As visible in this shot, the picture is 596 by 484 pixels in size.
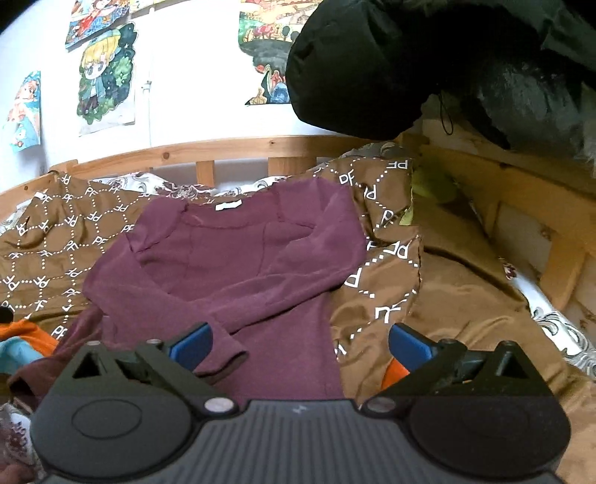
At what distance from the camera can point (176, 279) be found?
0.371m

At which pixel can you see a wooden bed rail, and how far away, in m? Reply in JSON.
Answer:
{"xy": [224, 145], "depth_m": 0.610}

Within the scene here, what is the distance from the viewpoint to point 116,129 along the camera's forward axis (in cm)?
62.2

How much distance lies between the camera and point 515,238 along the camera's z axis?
0.301 meters

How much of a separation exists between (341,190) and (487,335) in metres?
0.300

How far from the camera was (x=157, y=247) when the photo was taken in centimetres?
42.4

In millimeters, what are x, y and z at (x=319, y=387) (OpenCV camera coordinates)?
(13, 96, 190)

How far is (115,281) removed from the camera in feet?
1.156

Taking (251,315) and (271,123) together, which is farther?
(271,123)

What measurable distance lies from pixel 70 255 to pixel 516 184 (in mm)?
748

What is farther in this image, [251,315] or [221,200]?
[221,200]

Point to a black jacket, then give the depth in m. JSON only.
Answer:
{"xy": [373, 67], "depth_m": 0.298}

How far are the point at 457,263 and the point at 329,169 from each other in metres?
0.277

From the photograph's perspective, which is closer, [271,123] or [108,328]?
[108,328]

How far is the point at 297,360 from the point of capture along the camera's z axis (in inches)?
8.53

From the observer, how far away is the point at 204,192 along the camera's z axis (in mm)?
625

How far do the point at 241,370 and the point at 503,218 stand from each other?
397 millimetres

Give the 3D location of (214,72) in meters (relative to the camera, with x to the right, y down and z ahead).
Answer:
(-0.227, -0.487, 0.577)

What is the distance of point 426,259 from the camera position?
1.019 feet
